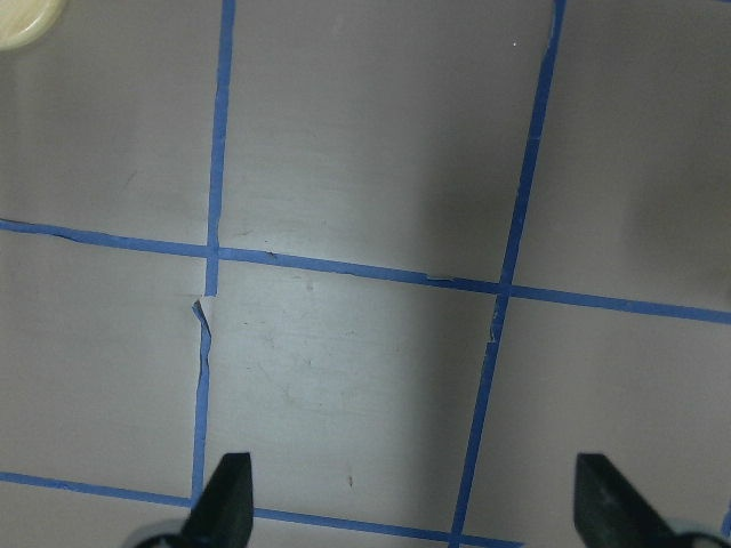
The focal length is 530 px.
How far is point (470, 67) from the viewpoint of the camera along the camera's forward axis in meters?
0.396

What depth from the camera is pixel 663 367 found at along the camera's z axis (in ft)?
1.457

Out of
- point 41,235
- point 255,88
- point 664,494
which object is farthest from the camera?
point 664,494

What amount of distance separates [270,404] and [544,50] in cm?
36.0

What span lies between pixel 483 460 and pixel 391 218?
230 mm

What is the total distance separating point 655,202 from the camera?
0.414 metres

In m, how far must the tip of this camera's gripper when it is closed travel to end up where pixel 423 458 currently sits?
0.328

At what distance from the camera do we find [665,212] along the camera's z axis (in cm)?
41.5

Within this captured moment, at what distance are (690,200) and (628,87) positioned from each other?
10.1cm

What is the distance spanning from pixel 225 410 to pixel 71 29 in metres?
0.327

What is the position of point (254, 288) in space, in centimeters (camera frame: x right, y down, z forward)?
(-9.5, 1.0, 43.9)

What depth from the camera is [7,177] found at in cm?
42.4

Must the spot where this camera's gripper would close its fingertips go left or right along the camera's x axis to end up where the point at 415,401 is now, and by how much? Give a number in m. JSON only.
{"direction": "right", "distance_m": 0.028}

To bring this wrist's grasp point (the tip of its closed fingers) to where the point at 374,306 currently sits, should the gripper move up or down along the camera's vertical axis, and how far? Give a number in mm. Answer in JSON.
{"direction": "up", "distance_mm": 32}

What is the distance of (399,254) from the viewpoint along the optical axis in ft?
1.407

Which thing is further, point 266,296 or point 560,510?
point 560,510

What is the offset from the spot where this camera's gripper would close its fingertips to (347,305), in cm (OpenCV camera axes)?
(-3.0, -3.3, 27.9)

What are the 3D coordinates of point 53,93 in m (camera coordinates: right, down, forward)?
(-0.244, -0.142, 0.409)

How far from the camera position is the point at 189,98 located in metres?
0.407

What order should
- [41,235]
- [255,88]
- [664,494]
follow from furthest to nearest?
[664,494], [41,235], [255,88]

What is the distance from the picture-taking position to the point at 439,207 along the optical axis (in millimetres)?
420

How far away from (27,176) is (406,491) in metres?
0.415

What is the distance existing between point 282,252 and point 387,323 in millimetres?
105

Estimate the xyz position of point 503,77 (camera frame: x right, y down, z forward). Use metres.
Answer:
(0.101, -0.149, 0.397)

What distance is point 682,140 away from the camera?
403 millimetres

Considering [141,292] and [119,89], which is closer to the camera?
[119,89]

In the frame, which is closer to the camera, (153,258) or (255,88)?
(255,88)
